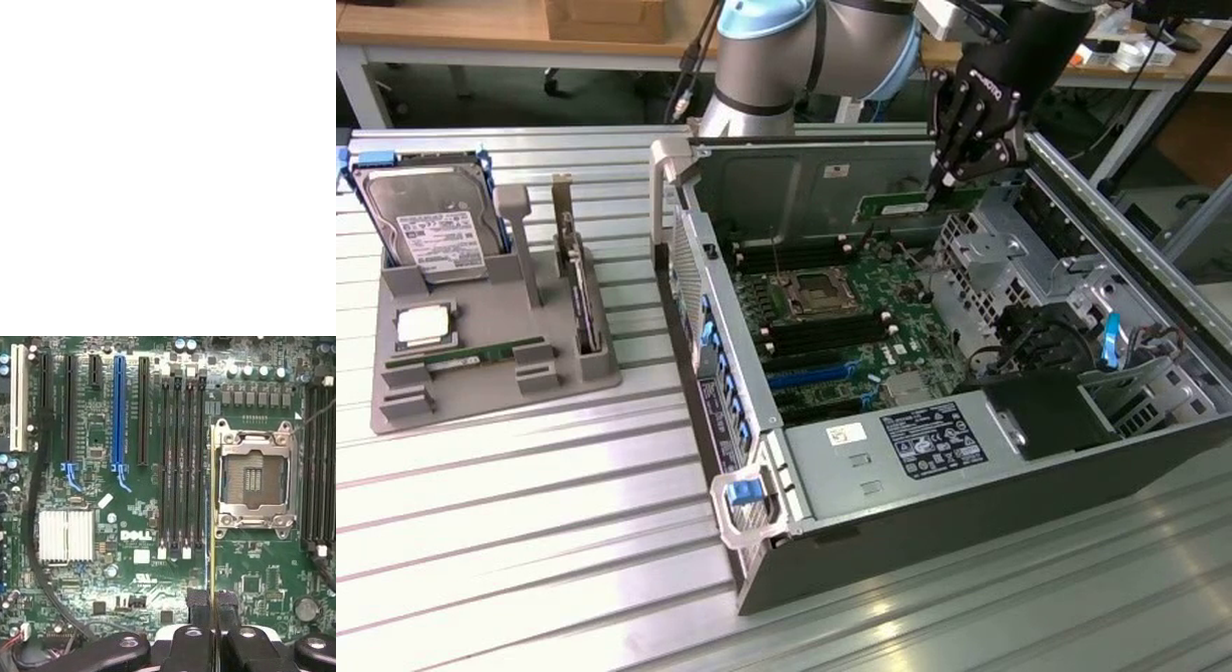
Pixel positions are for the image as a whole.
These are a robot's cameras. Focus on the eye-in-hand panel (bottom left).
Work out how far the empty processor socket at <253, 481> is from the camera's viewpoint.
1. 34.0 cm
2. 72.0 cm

1

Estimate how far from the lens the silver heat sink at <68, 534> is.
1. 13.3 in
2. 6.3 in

1

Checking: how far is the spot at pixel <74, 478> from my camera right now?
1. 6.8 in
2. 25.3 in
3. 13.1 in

3

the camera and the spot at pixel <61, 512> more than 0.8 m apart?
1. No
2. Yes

1

